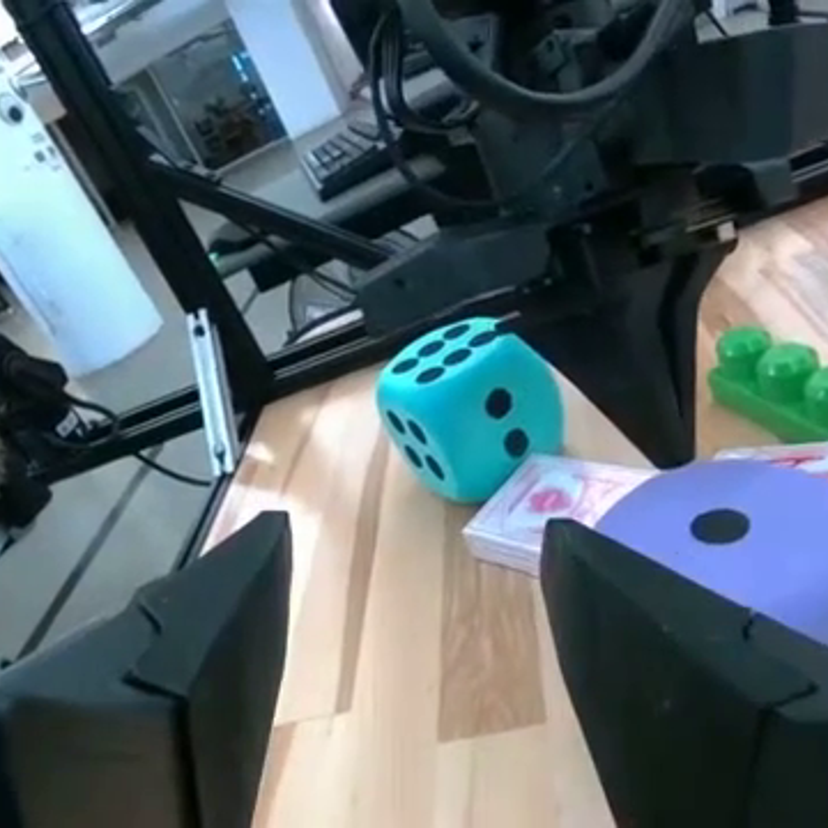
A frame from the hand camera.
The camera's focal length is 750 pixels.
Question: Seen from the camera, to align the gripper with the teal die at (468, 382), should I move the gripper right or left?
Answer: Right

Question: With pixel x growing to the right, is the teal die at (468, 382)'s x-coordinate smaller or larger than the gripper's in the camera image?
Answer: Larger

Question: Of left or right, which half of the picture contains the lime eight-stud brick at (810, 401)?
Answer: Right

